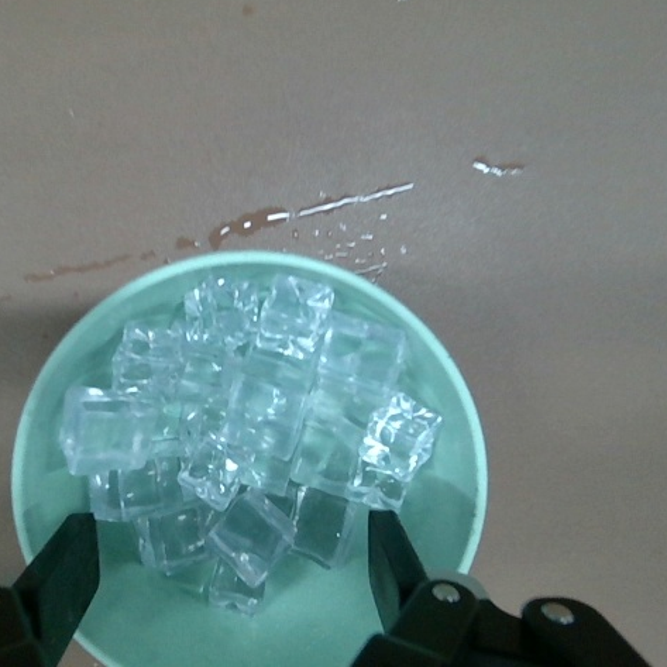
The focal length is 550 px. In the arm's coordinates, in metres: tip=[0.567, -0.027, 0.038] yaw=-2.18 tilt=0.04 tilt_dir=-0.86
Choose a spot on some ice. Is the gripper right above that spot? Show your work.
Ice: pixel (244, 442)
Spot straight below the gripper: (234, 508)
Offset right in the picture ~ 0.004 m
Offset up in the picture ~ 0.022 m
Picture right, in the arm's axes = (cos(yaw), sin(yaw)) = (cos(-2.18), sin(-2.18)) = (-0.572, -0.820)
Picture up, in the arm's axes = (-sin(yaw), cos(yaw)) = (0.820, -0.572)
Move = offset right * picture right + offset up * picture up = 0.004 * (-0.572, -0.820) + 0.022 * (0.820, -0.572) = (0.016, -0.016) m
New position = tip + move = (0.567, -0.027) + (0.016, -0.016) = (0.583, -0.043) m
Length of the move = sqrt(0.016**2 + (-0.016)**2) = 0.023 m
Lined up (within 0.02 m)? 0.023 >= 0.02, so no
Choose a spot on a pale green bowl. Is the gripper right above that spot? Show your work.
Pale green bowl: pixel (41, 415)
Spot straight below the gripper: (234, 508)
Offset right in the picture ~ -0.053 m
Offset up in the picture ~ 0.037 m
Picture right, in the arm's axes = (cos(yaw), sin(yaw)) = (cos(-2.18), sin(-2.18)) = (-0.572, -0.820)
Picture up, in the arm's axes = (-sin(yaw), cos(yaw)) = (0.820, -0.572)
Move = offset right * picture right + offset up * picture up = -0.053 * (-0.572, -0.820) + 0.037 * (0.820, -0.572) = (0.061, 0.022) m
New position = tip + move = (0.567, -0.027) + (0.061, 0.022) = (0.628, -0.005) m
Length of the move = sqrt(0.061**2 + 0.022**2) = 0.065 m
Lined up (within 0.02 m)? 0.065 >= 0.02, so no
